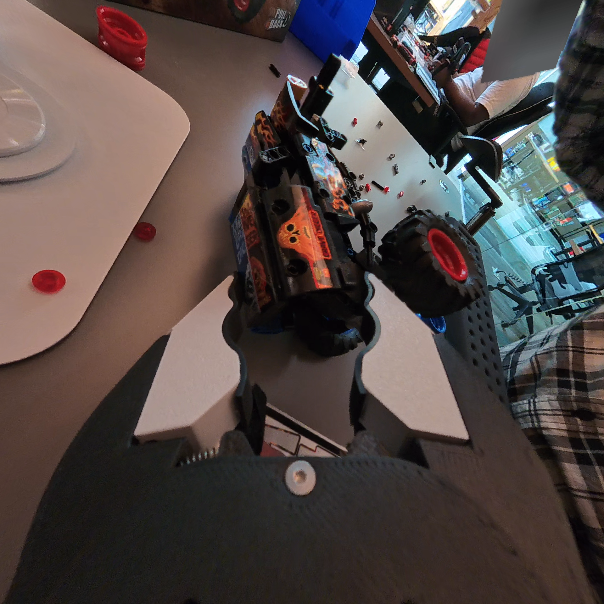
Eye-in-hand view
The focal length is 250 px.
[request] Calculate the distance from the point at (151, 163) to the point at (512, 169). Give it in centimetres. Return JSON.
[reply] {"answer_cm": 551.8}
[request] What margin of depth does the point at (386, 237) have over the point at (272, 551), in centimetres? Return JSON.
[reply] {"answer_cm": 10.0}
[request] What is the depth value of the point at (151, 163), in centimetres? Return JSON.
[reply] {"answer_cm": 17.6}
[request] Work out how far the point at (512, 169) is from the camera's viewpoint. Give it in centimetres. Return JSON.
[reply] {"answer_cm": 400.7}
